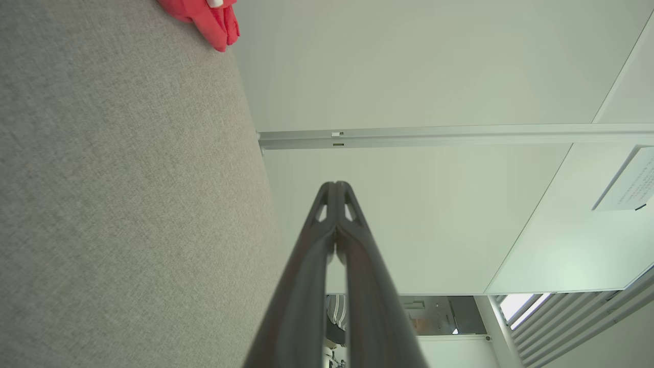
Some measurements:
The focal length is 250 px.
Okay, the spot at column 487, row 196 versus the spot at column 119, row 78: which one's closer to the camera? the spot at column 119, row 78
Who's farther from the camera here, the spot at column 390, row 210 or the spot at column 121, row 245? the spot at column 390, row 210
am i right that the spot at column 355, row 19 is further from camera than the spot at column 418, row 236 no
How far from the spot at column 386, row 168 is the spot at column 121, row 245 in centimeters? 64.7 cm
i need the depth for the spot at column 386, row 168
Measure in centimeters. 71.9 cm
